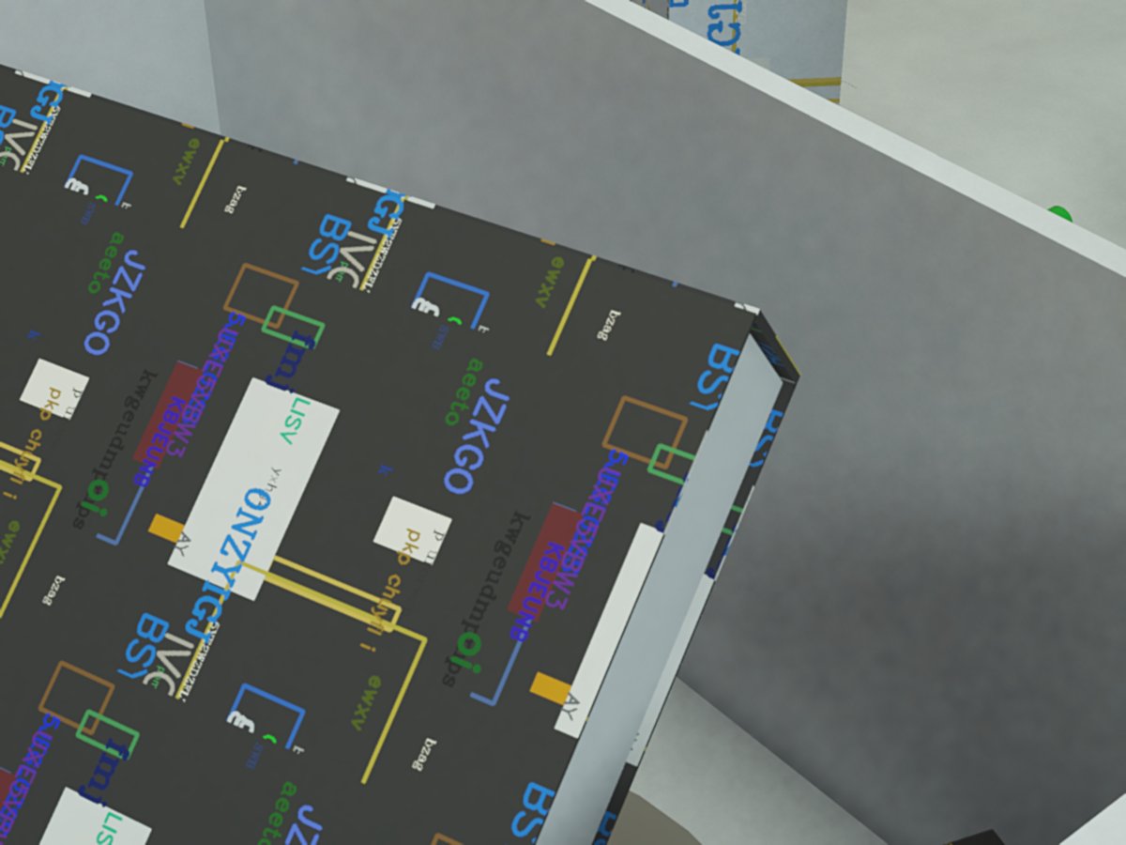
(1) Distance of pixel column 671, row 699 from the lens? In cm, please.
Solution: Somewhere near 49.6 cm.
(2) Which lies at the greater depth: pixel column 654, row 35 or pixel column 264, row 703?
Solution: Pixel column 654, row 35 is the farther one.
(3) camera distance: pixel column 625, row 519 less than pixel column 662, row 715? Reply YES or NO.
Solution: YES
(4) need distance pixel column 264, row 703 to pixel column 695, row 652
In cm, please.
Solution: Straight line: 20.0 cm.
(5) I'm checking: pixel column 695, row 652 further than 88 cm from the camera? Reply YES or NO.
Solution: NO
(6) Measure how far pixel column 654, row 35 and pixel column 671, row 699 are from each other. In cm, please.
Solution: ~16.8 cm
